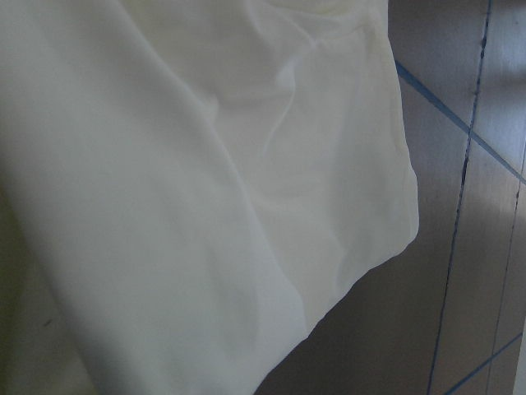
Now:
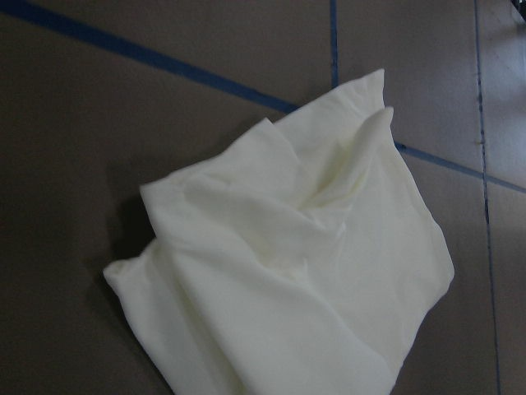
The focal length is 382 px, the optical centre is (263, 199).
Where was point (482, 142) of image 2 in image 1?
[475, 93]
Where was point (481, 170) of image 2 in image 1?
[468, 124]
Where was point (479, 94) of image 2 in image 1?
[484, 37]
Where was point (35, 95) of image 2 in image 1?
out of view
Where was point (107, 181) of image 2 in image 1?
out of view
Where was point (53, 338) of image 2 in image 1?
out of view
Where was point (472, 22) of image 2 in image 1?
out of view
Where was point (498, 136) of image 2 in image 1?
[492, 92]
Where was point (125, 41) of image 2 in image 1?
out of view
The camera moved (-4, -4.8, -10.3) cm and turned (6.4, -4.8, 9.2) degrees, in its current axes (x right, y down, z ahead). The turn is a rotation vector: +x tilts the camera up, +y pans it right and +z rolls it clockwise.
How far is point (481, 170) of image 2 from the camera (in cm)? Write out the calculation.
Match in image 1: (468, 124)
Lens distortion: small
Corrected for the turn = (468, 124) rotated by (-6.4, 4.8, -9.2) degrees = (494, 130)
Shift in y = 130 - 170 = -40 px
Pixels from centre = 130 - 199 = -69 px
Depth = (focal length × move down - pixels from centre × move ahead) / shift = (382 × (-4.8) - (-69) × (-10.3)) / (-40) = (-1833.6 - 710.7) / (-40) = -2544.3 / (-40) = 63.6 cm
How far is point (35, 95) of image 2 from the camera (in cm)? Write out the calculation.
Match in image 1: out of view, so can't triangulate
Estimated depth ≈ 20.0 cm
